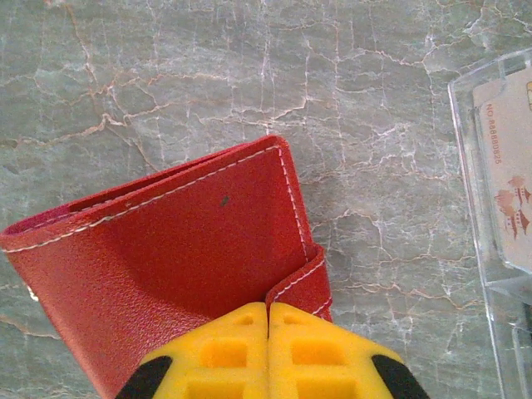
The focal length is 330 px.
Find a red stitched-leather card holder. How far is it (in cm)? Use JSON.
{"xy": [137, 262], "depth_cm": 7.9}
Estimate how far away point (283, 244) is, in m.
0.099
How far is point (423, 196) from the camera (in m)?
0.158
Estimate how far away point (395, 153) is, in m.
0.158
